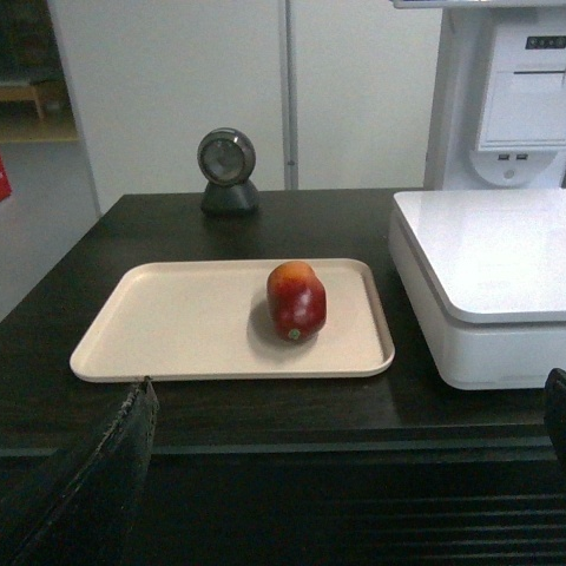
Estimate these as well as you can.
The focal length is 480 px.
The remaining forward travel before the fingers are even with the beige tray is 36 cm.
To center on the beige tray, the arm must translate left.
